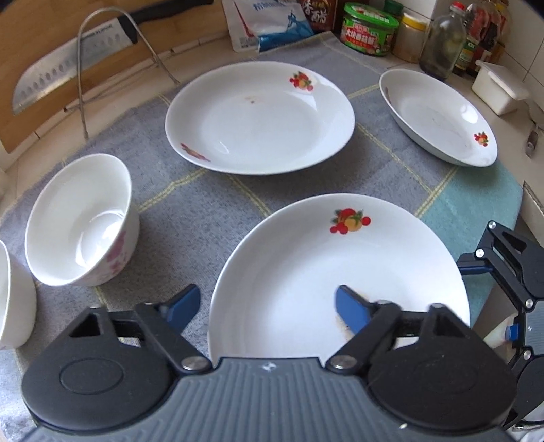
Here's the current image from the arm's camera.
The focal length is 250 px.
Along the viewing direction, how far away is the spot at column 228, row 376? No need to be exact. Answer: roughly 5 cm
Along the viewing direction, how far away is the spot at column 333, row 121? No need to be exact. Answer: roughly 23 cm
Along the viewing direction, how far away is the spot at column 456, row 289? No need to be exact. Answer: roughly 15 cm
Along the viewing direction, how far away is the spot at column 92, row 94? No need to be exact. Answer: roughly 30 cm
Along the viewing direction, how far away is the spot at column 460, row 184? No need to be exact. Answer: roughly 23 cm
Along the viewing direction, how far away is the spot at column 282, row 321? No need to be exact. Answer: roughly 16 cm
